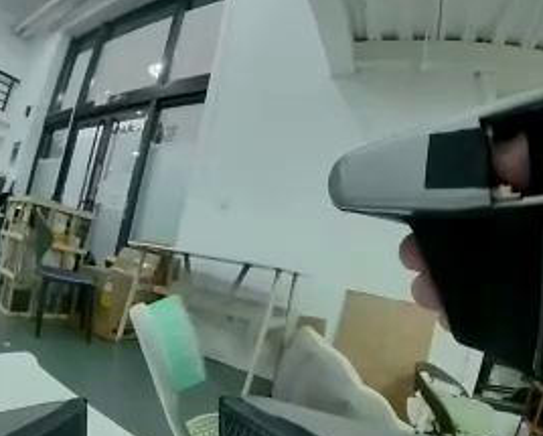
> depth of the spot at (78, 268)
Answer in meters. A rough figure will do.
2.0 m.
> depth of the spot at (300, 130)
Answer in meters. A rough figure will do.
2.5 m.
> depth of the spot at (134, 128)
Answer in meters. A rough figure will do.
3.4 m.
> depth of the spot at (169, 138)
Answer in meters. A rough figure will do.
3.3 m.
